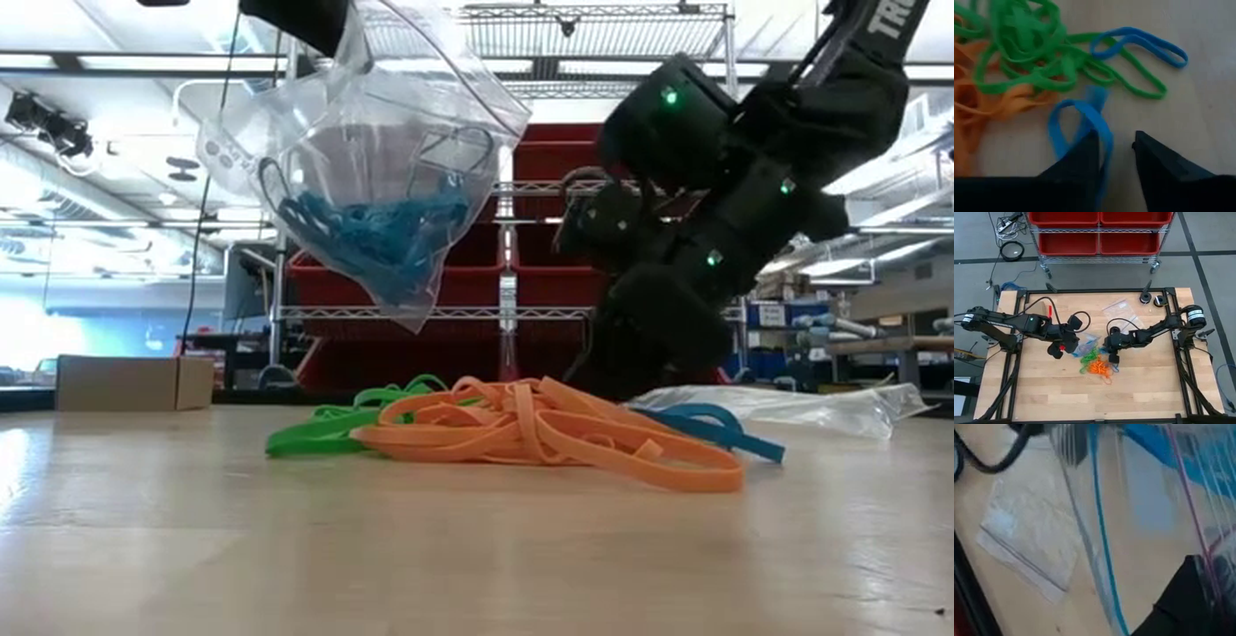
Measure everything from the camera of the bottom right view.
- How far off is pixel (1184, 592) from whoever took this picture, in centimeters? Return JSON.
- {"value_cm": 8.1}
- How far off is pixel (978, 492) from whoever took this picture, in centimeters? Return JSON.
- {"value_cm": 57.0}
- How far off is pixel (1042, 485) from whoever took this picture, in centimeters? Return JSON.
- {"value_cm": 48.2}
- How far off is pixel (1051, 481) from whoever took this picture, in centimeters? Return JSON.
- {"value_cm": 47.3}
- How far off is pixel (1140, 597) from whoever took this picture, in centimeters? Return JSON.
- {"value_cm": 39.2}
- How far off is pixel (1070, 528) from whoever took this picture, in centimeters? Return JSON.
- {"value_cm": 45.5}
